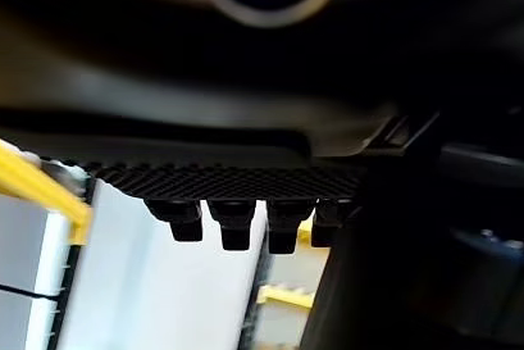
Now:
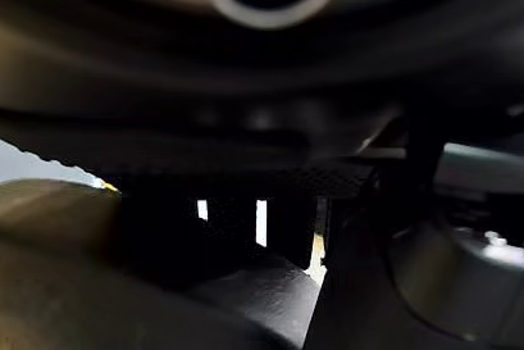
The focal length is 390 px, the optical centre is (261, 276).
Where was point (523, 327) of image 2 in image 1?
on the gripper
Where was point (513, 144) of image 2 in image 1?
on the gripper
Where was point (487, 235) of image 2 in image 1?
on the gripper
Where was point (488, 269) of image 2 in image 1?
on the gripper
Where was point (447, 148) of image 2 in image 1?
on the gripper
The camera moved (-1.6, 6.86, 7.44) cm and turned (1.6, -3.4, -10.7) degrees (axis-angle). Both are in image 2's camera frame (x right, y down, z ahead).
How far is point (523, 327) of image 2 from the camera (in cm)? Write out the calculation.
Same point in image 1: it moves with the camera, so can't triangulate
Depth by eye ≈ 6.6 cm
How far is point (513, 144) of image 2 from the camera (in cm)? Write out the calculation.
Same point in image 1: it moves with the camera, so can't triangulate
Depth by eye ≈ 6.2 cm
